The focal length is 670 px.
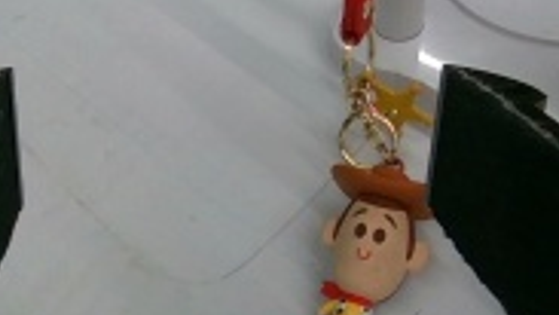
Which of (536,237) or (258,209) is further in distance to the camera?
(258,209)

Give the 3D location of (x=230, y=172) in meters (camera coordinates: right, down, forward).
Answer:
(-0.021, 0.006, 0.275)

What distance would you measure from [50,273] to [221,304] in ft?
0.227

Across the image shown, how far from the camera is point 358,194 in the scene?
239 mm

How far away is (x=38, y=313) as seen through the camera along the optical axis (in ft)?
0.808

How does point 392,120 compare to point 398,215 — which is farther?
point 392,120

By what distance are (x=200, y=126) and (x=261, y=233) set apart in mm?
58

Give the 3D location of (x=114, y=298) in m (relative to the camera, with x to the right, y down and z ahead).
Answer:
(-0.062, 0.053, 0.248)

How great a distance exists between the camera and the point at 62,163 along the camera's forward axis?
0.284 metres

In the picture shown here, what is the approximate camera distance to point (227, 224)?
263 mm

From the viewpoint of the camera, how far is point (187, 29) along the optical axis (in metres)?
0.323

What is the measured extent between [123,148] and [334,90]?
0.311ft

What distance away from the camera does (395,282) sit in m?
0.233

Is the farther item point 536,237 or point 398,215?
point 398,215

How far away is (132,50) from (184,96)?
0.137ft

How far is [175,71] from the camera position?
0.308m

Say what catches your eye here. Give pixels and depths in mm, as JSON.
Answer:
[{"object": "untouched cowboy keychain", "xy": [361, 267], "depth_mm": 230}]

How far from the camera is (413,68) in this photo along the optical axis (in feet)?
0.930
